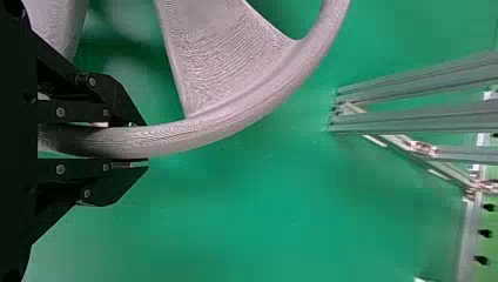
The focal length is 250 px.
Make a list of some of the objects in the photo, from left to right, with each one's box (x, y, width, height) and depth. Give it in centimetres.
1. aluminum profile frame: [330, 100, 168, 34], 19.2 cm
2. aluminum profile frame: [336, 52, 162, 53], 19.9 cm

